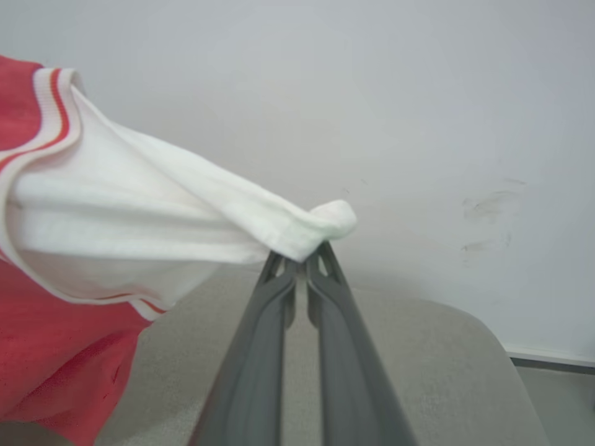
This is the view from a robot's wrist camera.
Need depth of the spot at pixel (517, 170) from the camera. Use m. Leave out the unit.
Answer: 0.463
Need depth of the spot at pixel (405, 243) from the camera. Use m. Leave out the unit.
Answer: 0.565
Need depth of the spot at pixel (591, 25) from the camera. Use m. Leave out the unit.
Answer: 0.348
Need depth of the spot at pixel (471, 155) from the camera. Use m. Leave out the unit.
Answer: 0.459
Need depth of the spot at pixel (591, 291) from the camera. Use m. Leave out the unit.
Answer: 0.586
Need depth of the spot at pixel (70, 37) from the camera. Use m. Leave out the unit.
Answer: 0.420
